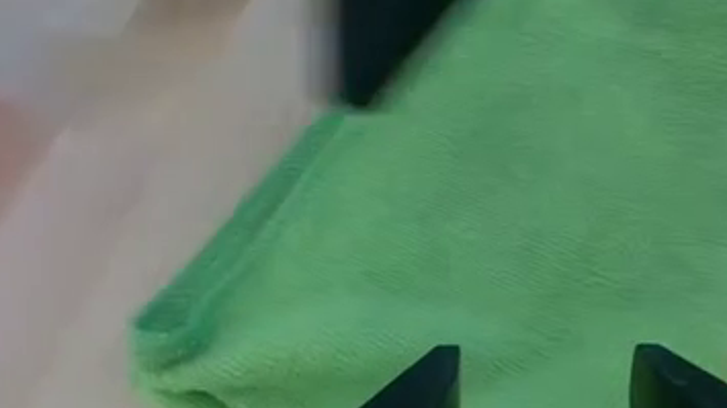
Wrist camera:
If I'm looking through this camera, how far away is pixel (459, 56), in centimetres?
25 cm

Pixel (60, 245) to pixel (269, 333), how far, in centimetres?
9 cm

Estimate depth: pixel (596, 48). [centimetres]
23 cm

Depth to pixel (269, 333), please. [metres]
0.19 m

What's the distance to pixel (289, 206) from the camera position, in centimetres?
22 cm

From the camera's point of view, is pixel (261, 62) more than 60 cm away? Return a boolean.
false

